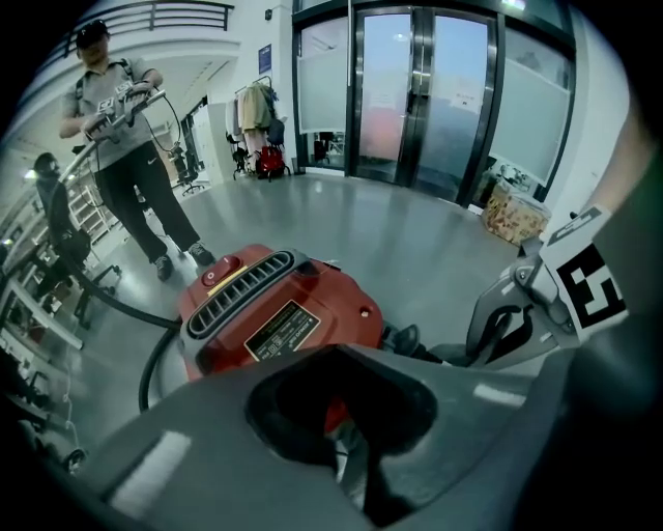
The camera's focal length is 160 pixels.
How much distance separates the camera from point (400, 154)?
1521 millimeters.

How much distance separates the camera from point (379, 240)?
988 millimeters.

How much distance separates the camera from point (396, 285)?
733 millimeters.

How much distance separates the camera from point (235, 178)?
2317 millimeters.

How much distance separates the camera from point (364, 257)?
872 millimeters.

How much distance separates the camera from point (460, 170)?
1259 millimeters.

